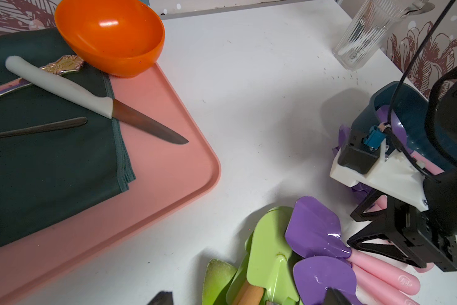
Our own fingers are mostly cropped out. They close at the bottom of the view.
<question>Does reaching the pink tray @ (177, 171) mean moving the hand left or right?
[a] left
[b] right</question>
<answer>a</answer>
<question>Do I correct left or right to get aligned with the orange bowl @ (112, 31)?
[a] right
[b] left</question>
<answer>b</answer>
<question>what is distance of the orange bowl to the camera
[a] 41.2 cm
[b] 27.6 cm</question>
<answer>b</answer>
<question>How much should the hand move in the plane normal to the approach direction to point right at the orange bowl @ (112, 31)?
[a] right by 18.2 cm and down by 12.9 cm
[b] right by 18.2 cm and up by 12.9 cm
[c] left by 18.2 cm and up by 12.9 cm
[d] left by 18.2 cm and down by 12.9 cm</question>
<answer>c</answer>
